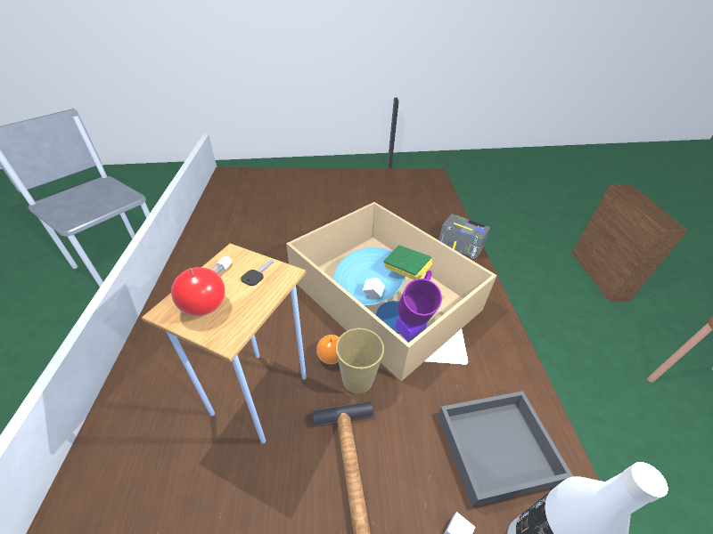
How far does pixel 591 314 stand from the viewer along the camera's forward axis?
207.2 centimetres

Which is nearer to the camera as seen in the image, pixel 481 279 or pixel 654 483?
pixel 654 483

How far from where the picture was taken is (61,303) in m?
2.00

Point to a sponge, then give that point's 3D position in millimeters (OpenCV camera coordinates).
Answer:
[408,262], at (121, -9, 826)

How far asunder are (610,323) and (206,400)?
2209 millimetres

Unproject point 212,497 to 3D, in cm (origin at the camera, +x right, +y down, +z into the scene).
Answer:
(-23.1, 37.2, 57.4)

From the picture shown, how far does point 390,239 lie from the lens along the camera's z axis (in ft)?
3.39

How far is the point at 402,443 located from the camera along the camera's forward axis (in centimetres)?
64.6

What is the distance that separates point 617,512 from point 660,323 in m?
2.23

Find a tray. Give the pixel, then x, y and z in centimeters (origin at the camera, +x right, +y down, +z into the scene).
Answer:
(501, 448), at (26.1, 32.7, 64.3)

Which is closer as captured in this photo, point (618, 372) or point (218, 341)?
point (218, 341)

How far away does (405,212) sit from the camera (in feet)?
3.96

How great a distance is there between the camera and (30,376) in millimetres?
1666

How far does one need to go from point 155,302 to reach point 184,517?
496 millimetres

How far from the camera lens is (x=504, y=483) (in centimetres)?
60.0

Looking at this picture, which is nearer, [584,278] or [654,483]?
[654,483]

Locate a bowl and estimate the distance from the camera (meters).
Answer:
(367, 268), 0.921 meters

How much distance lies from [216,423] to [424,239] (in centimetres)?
62.6

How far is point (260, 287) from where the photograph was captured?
0.52m

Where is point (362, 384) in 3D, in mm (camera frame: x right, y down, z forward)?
(11, 226, 683)

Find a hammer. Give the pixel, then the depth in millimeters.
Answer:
(349, 457), 602 millimeters
